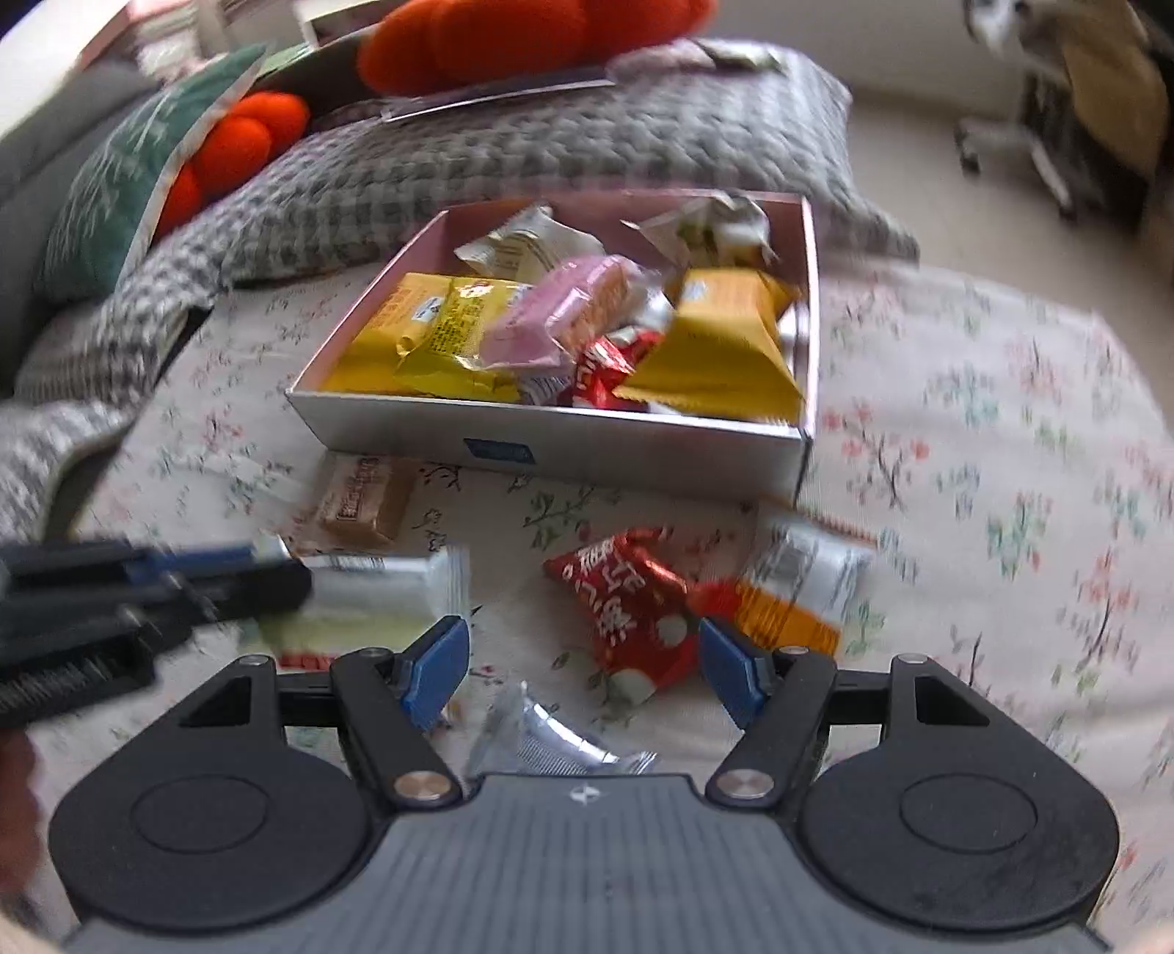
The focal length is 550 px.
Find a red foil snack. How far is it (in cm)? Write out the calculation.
Position in the image: (646, 641)
Edge pixels: (603, 540), (658, 687)
Span in pixels = √((658 - 603)² + (687 - 540)²) = 157 px
Physical span ≈ 5.3 cm
Depth = focal length × physical span / span in pixels = 550 × 5.3 / 157 = 18.6 cm
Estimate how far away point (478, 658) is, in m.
0.20
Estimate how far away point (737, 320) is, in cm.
20.7
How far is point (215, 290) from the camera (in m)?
0.42
